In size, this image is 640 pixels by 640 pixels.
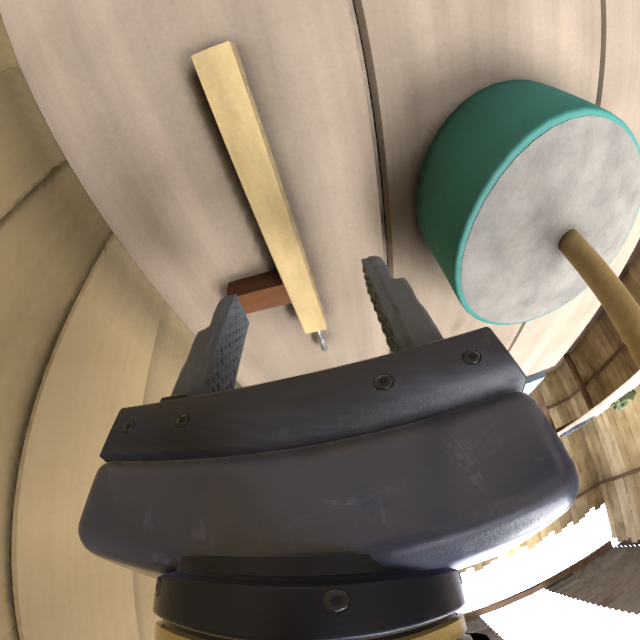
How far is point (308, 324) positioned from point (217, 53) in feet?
0.637

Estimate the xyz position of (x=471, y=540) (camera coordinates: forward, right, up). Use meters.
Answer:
(0.031, 0.022, -0.033)

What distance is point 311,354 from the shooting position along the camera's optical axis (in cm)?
30.4

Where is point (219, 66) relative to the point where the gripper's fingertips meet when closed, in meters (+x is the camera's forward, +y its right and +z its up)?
(-0.066, -0.034, 0.095)

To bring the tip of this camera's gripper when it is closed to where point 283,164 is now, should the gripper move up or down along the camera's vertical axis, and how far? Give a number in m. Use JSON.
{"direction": "up", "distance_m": 0.073}

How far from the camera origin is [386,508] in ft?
0.127

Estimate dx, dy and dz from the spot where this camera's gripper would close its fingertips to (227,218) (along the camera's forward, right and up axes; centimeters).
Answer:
(1.7, -4.9, 4.9)

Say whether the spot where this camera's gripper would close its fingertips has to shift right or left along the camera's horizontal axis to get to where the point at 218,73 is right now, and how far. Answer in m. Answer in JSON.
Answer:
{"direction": "left", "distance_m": 0.035}

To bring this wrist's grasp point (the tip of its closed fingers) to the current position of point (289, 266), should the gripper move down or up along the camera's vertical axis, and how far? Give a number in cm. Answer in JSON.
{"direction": "up", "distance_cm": 1.9}

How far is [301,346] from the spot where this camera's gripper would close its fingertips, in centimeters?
14.1

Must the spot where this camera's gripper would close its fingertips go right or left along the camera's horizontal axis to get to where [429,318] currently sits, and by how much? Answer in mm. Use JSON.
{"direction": "right", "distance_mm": 46}

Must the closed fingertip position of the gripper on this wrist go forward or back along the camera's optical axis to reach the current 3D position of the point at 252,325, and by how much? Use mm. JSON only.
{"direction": "forward", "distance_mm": 101}

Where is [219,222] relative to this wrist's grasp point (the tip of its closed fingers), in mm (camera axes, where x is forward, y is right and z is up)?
(18, -54, 47)

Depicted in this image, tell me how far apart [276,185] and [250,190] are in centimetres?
1.4

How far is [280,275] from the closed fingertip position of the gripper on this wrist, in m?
0.042

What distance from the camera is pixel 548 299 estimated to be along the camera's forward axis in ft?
0.581

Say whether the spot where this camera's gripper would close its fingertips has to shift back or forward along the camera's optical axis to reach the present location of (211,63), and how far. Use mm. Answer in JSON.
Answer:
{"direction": "back", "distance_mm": 68}

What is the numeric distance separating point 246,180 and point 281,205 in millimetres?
24

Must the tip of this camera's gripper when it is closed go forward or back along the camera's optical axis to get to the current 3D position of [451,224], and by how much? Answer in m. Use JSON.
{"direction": "back", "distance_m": 0.020}

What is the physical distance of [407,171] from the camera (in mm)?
160
